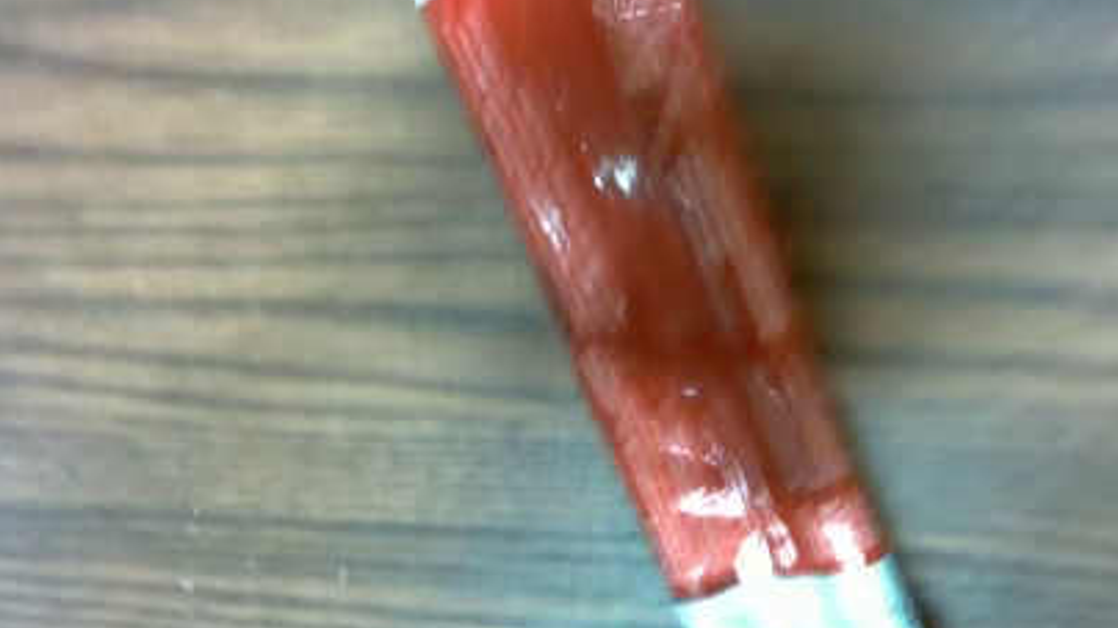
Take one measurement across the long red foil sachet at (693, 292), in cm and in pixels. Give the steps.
Real size ≈ 2.9 cm
Edges: (571, 345), (779, 255)
Size in pixels = √((779 - 571)² + (345 - 255)²) = 227 px
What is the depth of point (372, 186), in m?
0.118
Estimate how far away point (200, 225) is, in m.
0.124
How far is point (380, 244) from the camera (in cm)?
12.1
